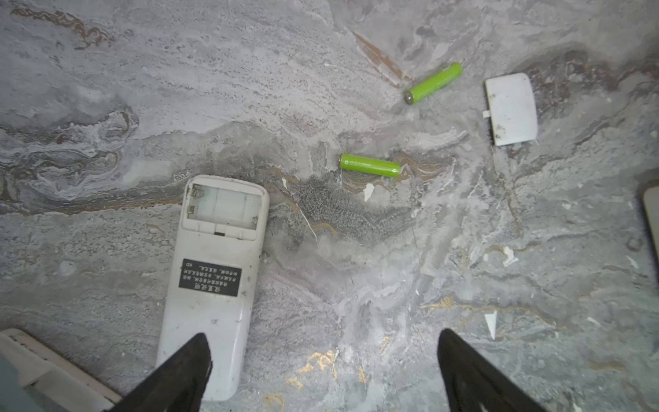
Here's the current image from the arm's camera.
The axial distance from the jaws to the green battery at (426, 88) is twelve centimetres.
Relative to where the jaws point in the wrist view, the green battery at (426, 88) is nine centimetres up.
The horizontal offset in the image from the tool tip to the green battery at (426, 88) is eight centimetres right.
